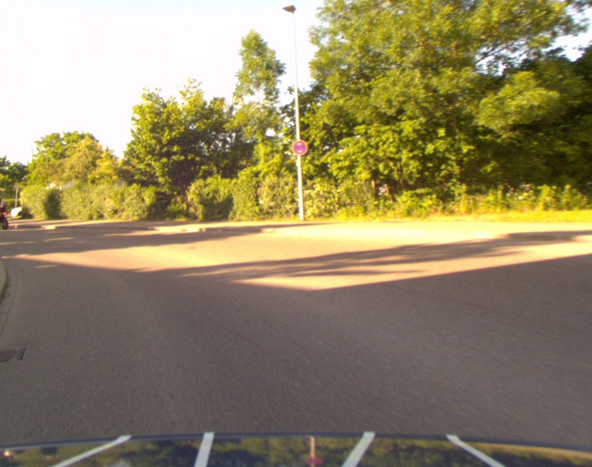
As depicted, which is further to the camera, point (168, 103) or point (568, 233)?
point (168, 103)

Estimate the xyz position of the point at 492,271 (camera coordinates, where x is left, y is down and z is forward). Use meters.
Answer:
(-3.19, 0.61, 8.85)

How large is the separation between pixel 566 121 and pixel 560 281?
1498 cm

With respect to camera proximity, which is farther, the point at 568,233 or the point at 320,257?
the point at 568,233

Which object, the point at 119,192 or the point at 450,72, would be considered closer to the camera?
the point at 450,72

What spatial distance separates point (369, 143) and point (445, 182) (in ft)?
11.0

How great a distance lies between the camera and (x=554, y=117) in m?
17.3

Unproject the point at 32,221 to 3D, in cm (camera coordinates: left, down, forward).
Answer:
(1768, -74, 2895)

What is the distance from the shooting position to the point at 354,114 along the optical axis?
58.0 feet

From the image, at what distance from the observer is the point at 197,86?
23.5 m

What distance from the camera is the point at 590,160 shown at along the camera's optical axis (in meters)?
20.9

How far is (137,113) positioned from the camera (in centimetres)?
2228

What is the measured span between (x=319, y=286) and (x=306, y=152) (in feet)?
39.3

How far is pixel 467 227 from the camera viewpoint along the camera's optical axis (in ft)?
51.6

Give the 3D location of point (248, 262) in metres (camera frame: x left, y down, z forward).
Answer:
(1.17, 0.63, 10.62)

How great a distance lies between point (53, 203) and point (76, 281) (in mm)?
23187

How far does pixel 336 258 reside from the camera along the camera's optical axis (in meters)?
10.8

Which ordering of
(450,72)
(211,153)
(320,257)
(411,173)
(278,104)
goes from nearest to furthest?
(320,257)
(450,72)
(411,173)
(278,104)
(211,153)

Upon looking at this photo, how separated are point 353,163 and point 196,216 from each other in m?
8.20

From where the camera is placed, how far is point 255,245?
13609 mm

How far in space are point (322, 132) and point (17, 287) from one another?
1372 cm

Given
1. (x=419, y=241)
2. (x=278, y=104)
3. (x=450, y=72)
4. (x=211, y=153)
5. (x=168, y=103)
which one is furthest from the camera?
(x=211, y=153)

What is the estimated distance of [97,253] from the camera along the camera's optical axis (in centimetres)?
1283
